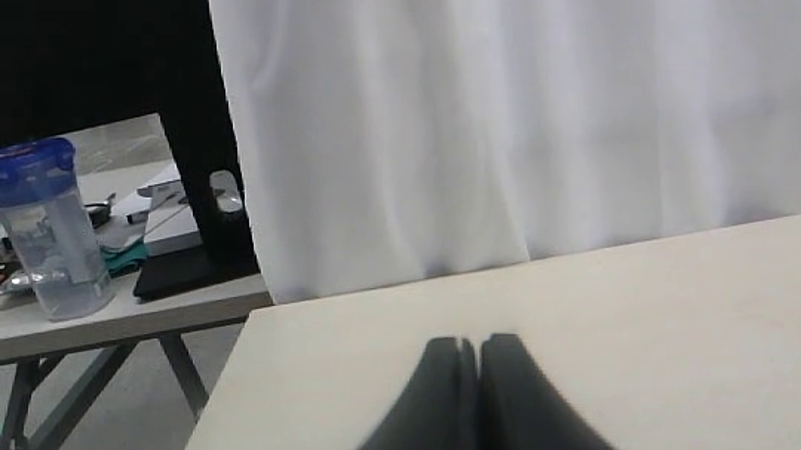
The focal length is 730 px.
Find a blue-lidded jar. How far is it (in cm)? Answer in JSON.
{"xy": [52, 232], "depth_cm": 77.5}
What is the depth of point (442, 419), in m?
0.088
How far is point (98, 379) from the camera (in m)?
1.206
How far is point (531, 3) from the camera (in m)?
0.615
